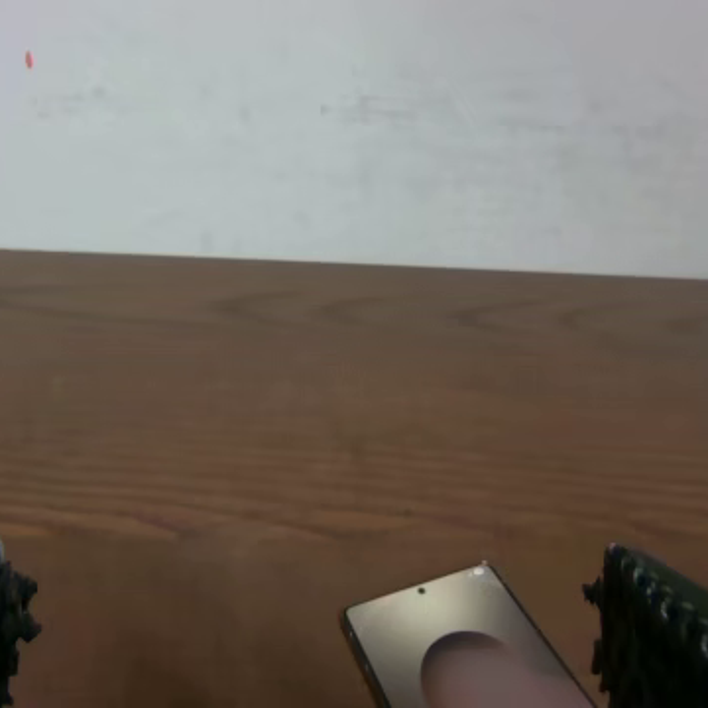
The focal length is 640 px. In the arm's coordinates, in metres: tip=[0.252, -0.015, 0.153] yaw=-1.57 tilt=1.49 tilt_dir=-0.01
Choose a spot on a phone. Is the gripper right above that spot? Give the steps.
Phone: at (449, 646)
Spot straight below the gripper: below the picture
Offset right in the picture: about 0.065 m
Offset up in the picture: about 0.102 m
Picture right, in the arm's axes = (cos(yaw), sin(yaw)) = (cos(-1.57), sin(-1.57)) = (0.001, -1.000)
Picture up, in the arm's axes = (-sin(yaw), cos(yaw)) = (1.000, 0.001)
Move = offset right * picture right + offset up * picture up = 0.065 * (0.001, -1.000) + 0.102 * (1.000, 0.001) = (0.102, -0.065) m
Target = tip + move = (0.252, -0.015) + (0.102, -0.065) = (0.354, -0.080) m
Distance to move = sqrt(0.102^2 + (-0.065)^2) = 0.121 m
Lined up (within 0.02 m)? 0.121 >= 0.02, so no
